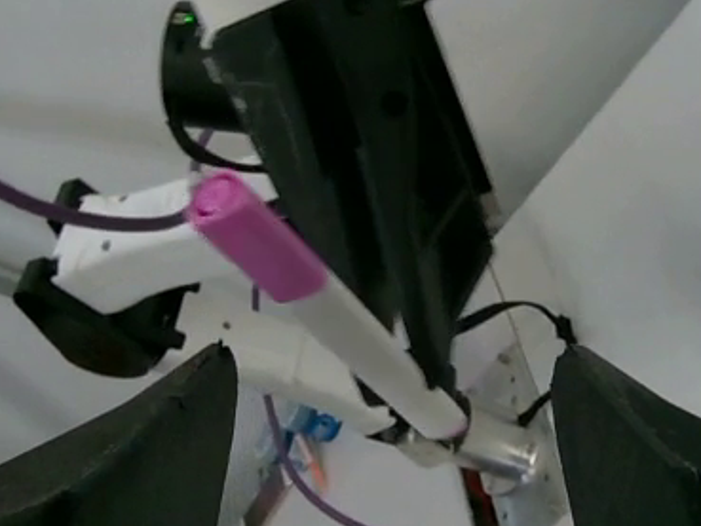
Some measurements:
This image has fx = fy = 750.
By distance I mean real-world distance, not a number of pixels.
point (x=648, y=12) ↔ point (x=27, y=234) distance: 75 cm
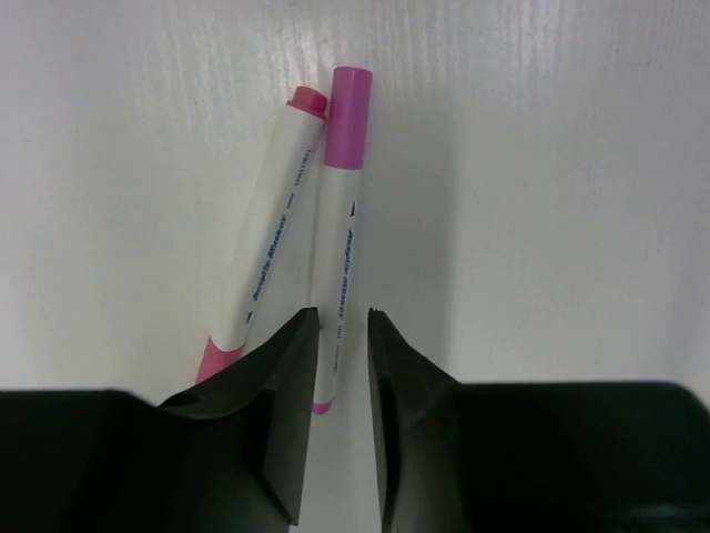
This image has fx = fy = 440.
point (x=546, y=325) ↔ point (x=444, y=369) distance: 4 cm
